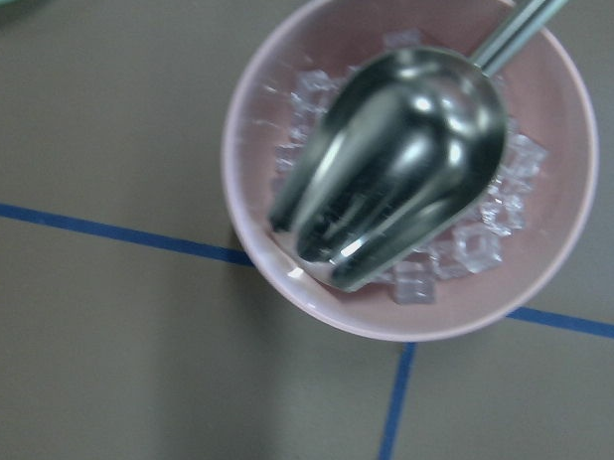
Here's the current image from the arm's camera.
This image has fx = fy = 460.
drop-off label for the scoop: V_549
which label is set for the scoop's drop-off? The scoop's drop-off label is V_549.
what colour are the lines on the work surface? The lines are blue.
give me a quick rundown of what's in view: A pink bowl holding clear, cube-like pieces sits on a grey surface marked with blue lines. A shiny metal scoop rests in the bowl on top of the pieces. Part of a green object shows at the top left corner.
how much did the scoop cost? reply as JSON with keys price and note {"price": null, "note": "can't tell the price from a photo"}
which is nearer, the metal scoop at (x=390, y=161) or the surface at (x=147, y=40) Comparing how far the metal scoop at (x=390, y=161) and the surface at (x=147, y=40) are from the camera, the nearer is the metal scoop at (x=390, y=161).
